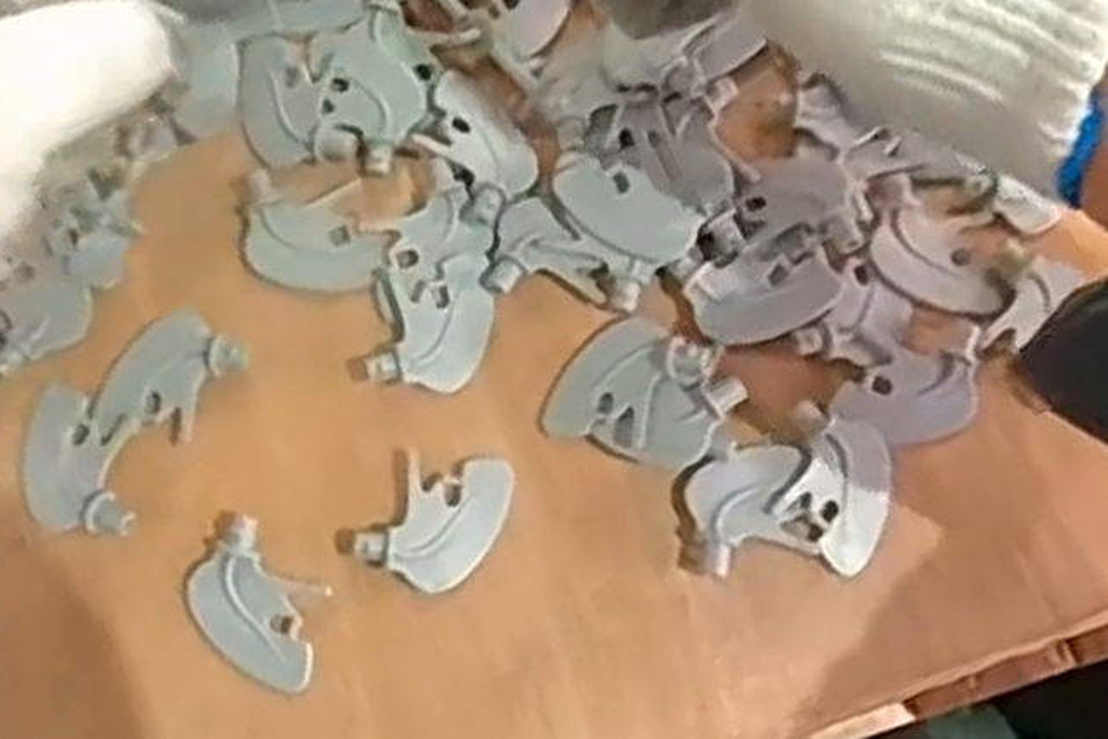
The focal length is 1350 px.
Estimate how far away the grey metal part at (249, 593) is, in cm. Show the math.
Endpoints: (191, 571), (310, 681)
Real size ≈ 4.6 cm
Size in the image = √((310 − 191)² + (681 − 571)²) = 162 px
Depth = focal length × real size ÷ size in the image = 1350 × 4.6 ÷ 162 = 38.3 cm
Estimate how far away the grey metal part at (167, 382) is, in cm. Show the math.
Endpoints: (196, 313), (101, 441)
Real size ≈ 4.7 cm
Size in the image = √((196 − 101)² + (441 − 313)²) = 159 px
Depth = focal length × real size ÷ size in the image = 1350 × 4.7 ÷ 159 = 39.9 cm
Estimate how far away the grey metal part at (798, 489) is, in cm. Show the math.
Endpoints: (680, 491), (891, 491)
Real size ≈ 6.1 cm
Size in the image = 891 − 680 = 211 px
Depth = focal length × real size ÷ size in the image = 1350 × 6.1 ÷ 211 = 39.0 cm
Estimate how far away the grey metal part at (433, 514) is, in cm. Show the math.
Endpoints: (499, 458), (416, 589)
Real size ≈ 4.5 cm
Size in the image = √((499 − 416)² + (589 − 458)²) = 155 px
Depth = focal length × real size ÷ size in the image = 1350 × 4.5 ÷ 155 = 39.2 cm
